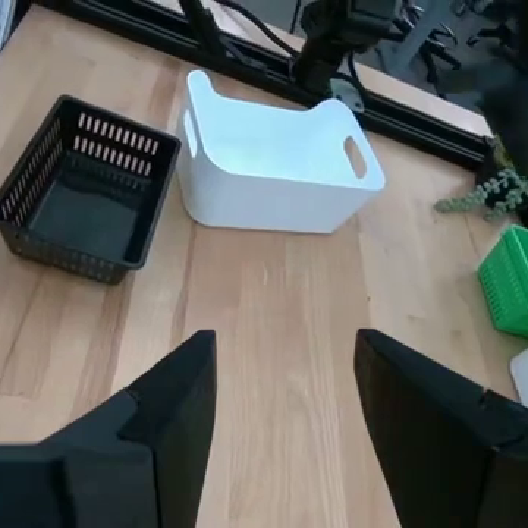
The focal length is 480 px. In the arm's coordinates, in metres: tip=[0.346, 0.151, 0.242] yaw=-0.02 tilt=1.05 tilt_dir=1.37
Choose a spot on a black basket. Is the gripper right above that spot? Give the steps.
Black basket: at (77, 206)
Spot straight below the gripper: (137, 526)
Error right in the picture ~ -0.088 m
Error up in the picture ~ 0.243 m
Picture right, in the arm's axes = (cos(yaw), sin(yaw)) = (cos(-0.02), sin(-0.02)) = (1.000, -0.020)
Picture up, in the arm's axes = (-sin(yaw), cos(yaw)) = (0.020, 1.000)
Move = error right * picture right + error up * picture up = -0.088 * (1.000, -0.020) + 0.243 * (0.020, 1.000) = (-0.083, 0.245) m
Goal = tip + move = (0.346, 0.151) + (-0.083, 0.245) = (0.263, 0.396) m
Length of the move = sqrt((-0.083)**2 + 0.245**2) = 0.259 m
Lined up (within 0.02 m)? 0.259 >= 0.02, so no
